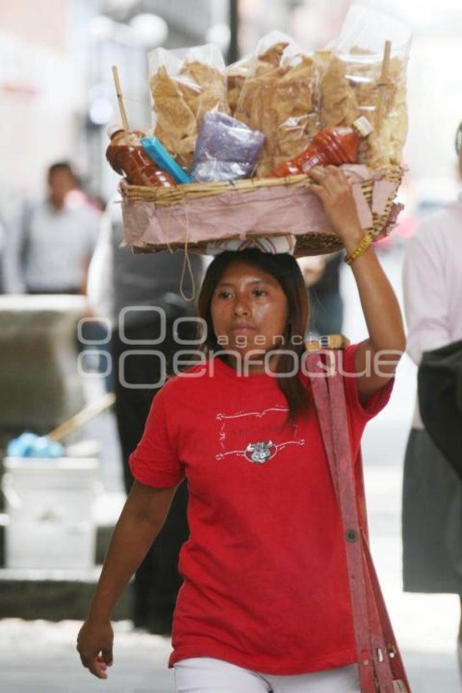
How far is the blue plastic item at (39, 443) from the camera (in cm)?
1328.1
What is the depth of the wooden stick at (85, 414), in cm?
1532.0
